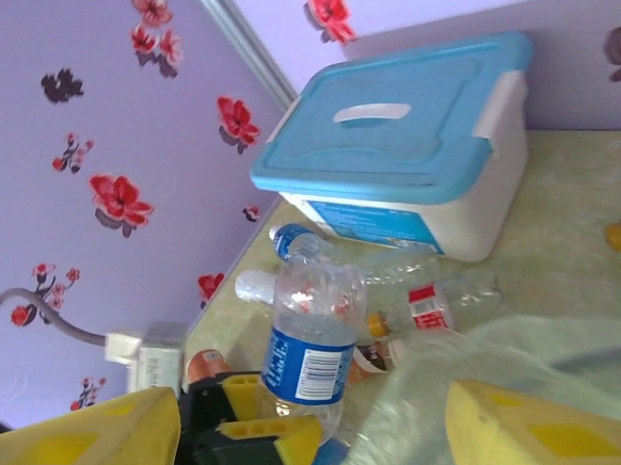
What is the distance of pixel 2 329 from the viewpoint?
0.609 meters

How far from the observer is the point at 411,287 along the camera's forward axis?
0.538 metres

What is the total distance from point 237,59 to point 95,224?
408 millimetres

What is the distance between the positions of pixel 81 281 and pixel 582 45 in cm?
78.3

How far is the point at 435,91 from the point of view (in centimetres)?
48.6

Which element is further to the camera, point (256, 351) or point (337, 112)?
point (256, 351)

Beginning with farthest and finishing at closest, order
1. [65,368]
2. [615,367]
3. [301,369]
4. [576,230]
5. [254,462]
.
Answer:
[65,368] > [576,230] > [301,369] > [254,462] > [615,367]

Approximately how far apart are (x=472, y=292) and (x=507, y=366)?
0.358 meters

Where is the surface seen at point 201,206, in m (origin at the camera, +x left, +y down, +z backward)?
(0.213, -0.051, -0.806)

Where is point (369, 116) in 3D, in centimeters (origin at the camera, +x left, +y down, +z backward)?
(-7.4, -14.4, -52.1)

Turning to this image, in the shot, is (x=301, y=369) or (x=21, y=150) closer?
(x=301, y=369)

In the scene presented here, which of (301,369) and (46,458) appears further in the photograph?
(301,369)

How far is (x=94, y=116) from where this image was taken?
65.2 centimetres

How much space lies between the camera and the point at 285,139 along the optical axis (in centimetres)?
60.5

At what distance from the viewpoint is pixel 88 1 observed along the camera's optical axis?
2.032 feet

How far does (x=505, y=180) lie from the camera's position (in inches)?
19.91

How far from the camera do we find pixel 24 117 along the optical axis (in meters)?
0.589

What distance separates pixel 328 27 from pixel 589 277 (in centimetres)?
52.5

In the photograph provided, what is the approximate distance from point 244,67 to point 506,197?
554 mm

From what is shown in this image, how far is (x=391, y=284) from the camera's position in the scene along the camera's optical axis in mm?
553

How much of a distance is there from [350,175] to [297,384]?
0.909 ft

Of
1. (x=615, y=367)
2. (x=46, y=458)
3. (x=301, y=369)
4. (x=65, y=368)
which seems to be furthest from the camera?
(x=65, y=368)

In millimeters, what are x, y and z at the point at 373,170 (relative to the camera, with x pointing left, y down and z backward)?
(-70, -69, -461)
